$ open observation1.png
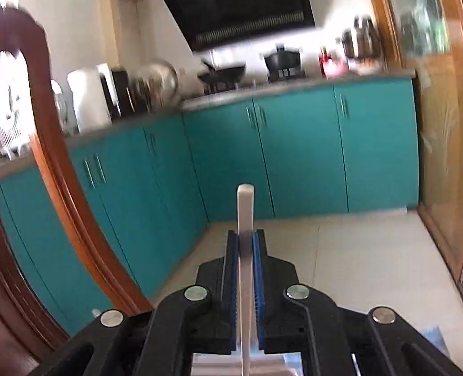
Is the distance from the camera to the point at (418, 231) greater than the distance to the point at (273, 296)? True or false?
True
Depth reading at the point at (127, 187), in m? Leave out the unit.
1.06
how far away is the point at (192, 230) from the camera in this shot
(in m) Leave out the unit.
1.50
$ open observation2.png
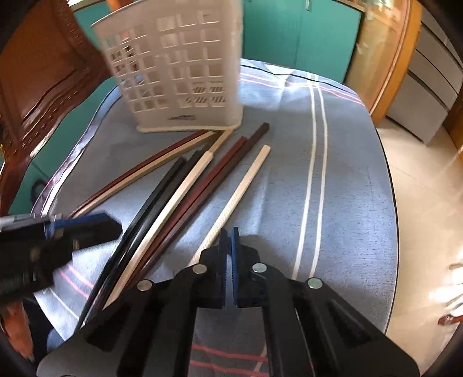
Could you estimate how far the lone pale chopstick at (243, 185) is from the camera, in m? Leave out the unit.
0.15
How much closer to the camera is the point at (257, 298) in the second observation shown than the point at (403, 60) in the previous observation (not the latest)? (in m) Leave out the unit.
1.11
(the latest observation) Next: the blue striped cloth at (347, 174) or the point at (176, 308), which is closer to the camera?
point at (176, 308)
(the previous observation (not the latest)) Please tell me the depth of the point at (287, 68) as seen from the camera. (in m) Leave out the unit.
1.45
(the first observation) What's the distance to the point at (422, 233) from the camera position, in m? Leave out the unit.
1.11
